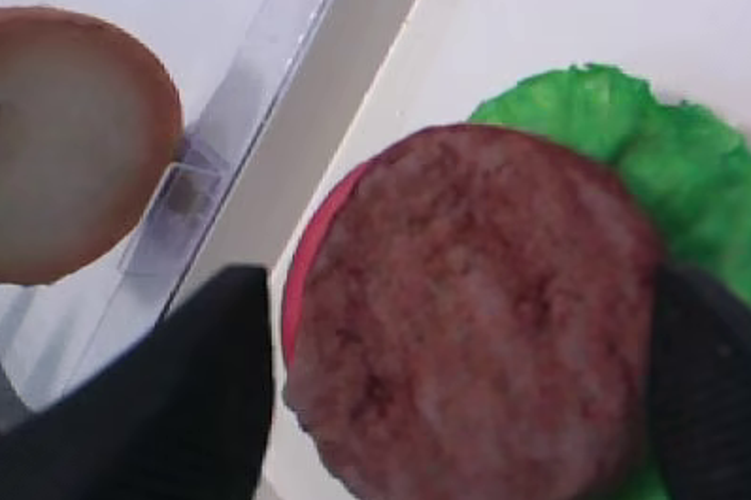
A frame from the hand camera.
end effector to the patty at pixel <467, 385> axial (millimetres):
22
